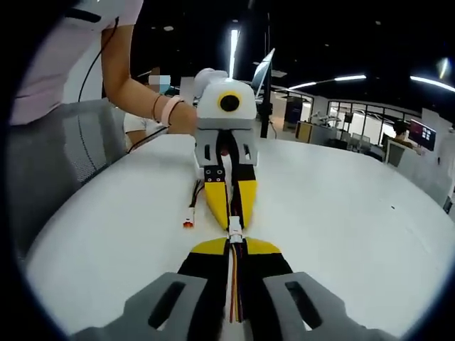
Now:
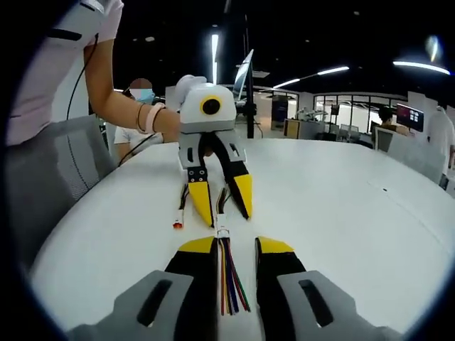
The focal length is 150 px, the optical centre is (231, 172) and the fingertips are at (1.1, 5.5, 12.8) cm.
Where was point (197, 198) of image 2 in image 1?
[213, 199]
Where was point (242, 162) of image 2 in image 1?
[252, 166]
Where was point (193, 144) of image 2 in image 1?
[211, 141]
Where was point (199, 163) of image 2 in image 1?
[216, 161]
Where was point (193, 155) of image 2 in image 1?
[210, 153]
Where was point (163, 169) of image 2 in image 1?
[173, 160]
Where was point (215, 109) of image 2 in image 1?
[234, 106]
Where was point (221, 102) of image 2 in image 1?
[240, 99]
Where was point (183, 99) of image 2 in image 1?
[201, 92]
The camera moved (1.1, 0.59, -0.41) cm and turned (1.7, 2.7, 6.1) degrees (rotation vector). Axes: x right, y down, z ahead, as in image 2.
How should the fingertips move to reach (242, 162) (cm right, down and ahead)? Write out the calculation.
Same point in image 1: (252, 166)
Lens distortion: small
With the camera's turn undone = (252, 166) rotated by (-1.7, -2.7, -6.1) degrees = (244, 169)
Parallax in y = 169 - 162 = 7 px, too small to triangulate
Depth by eye ≈ 18.8 cm
Right of the camera = (x - centre x) * depth / focal length = (242 - 231) * 18.8 / 150 = 1.4 cm
Down from the camera = (y - centre y) * depth / focal length = (162 - 172) * 18.8 / 150 = -1.3 cm
From the fingertips = (right, down, depth) - fingertips = (1.4, -1.3, 18.8) - (1.1, 5.5, 12.8) = (0.3, -6.8, 6.0) cm
Would closing now pinch that exact spot? no
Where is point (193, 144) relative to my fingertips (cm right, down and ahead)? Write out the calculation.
Same point in image 1: (211, 141)
Lens distortion: small
With the camera's turn undone = (211, 141) rotated by (-1.7, -2.7, -6.1) degrees = (201, 148)
Parallax in x = 201 - 193 = 8 px, too small to triangulate
Depth by eye ≈ 19.1 cm
Right of the camera ≈ -5.1 cm
Down from the camera ≈ -3.7 cm
From the fingertips = (right, down, depth) - fingertips = (-5.1, -3.7, 19.1) - (1.1, 5.5, 12.8) = (-6.2, -9.2, 6.3) cm
Would closing now pinch that exact spot? no
